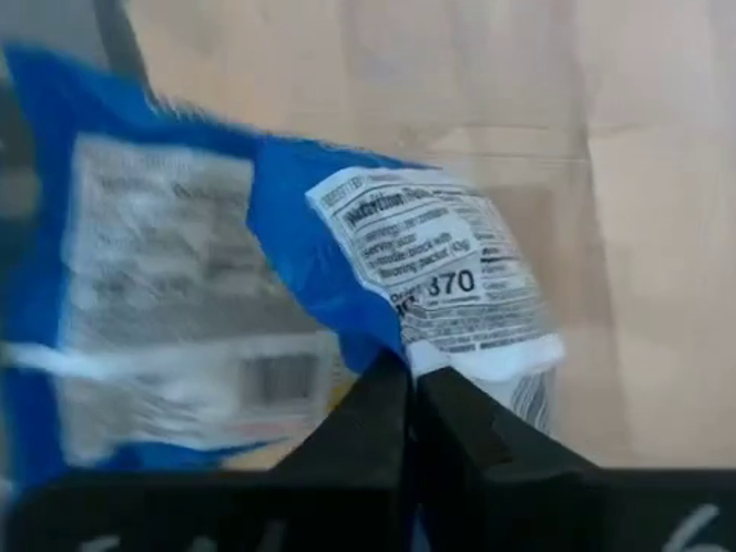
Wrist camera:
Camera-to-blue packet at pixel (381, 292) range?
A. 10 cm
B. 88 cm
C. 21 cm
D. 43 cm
A
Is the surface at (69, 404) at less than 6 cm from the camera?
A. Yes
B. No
B
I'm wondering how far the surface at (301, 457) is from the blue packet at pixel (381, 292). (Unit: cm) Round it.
5 cm
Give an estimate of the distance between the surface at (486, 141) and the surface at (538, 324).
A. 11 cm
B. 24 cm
A
